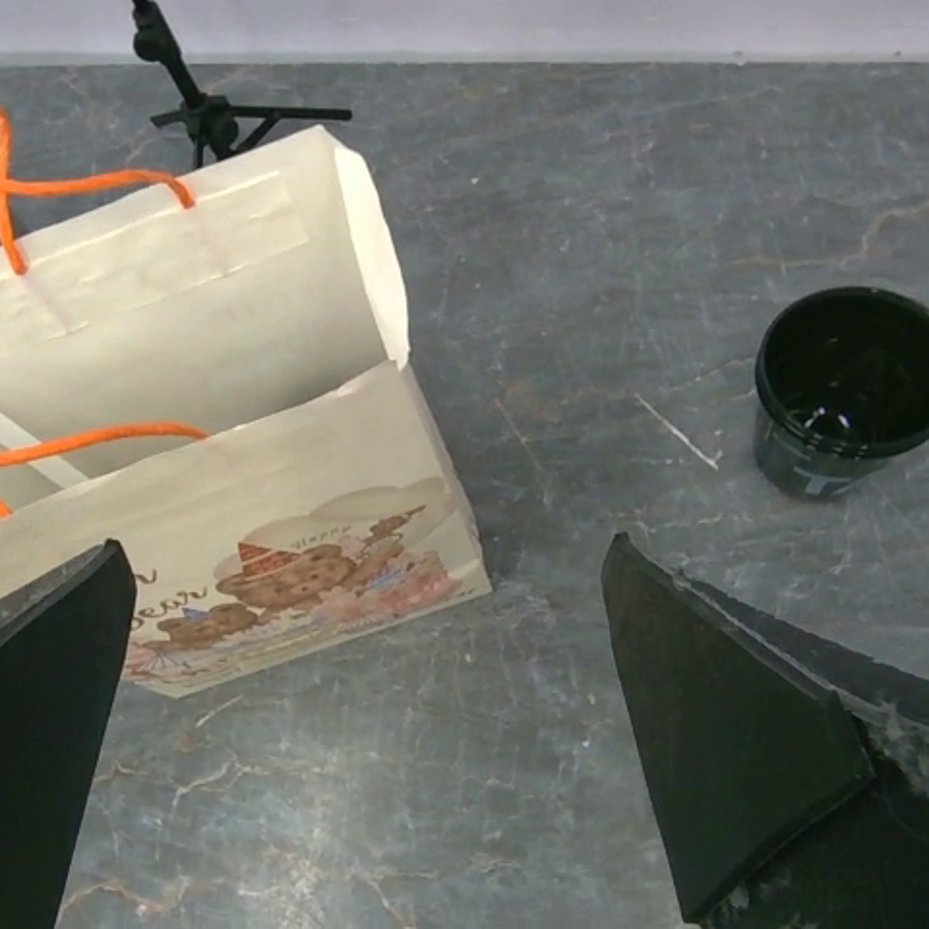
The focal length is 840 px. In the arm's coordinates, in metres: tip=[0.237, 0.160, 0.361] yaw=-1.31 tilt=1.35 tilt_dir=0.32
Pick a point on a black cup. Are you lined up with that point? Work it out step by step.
Black cup: at (860, 362)
Where the gripper would land if lowered vertically: (534, 771)
Error right in the image ≈ 0.191 m
Error up in the image ≈ 0.193 m
Image right, in the arm's axes = (cos(yaw), sin(yaw)) = (cos(-1.31), sin(-1.31)) = (0.258, -0.966)
Image up, in the arm's axes = (-sin(yaw), cos(yaw)) = (0.966, 0.258)
Move = error right * image right + error up * image up = 0.191 * (0.258, -0.966) + 0.193 * (0.966, 0.258) = (0.236, -0.135) m
Target = tip + move = (0.237, 0.160) + (0.236, -0.135) = (0.473, 0.025) m
Length of the move = sqrt(0.236^2 + (-0.135)^2) = 0.272 m
Lined up (within 0.02 m)? 0.272 >= 0.02, so no
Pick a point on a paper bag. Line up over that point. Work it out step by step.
Paper bag: at (206, 314)
Where the gripper would land if lowered vertically: (534, 771)
Error right in the image ≈ -0.117 m
Error up in the image ≈ 0.180 m
Image right, in the arm's axes = (cos(yaw), sin(yaw)) = (cos(-1.31), sin(-1.31)) = (0.258, -0.966)
Image up, in the arm's axes = (-sin(yaw), cos(yaw)) = (0.966, 0.258)
Move = error right * image right + error up * image up = -0.117 * (0.258, -0.966) + 0.180 * (0.966, 0.258) = (0.144, 0.159) m
Target = tip + move = (0.237, 0.160) + (0.144, 0.159) = (0.381, 0.319) m
Length of the move = sqrt(0.144^2 + 0.159^2) = 0.215 m
Lined up before moving (within 0.02 m)? 0.215 >= 0.02, so no
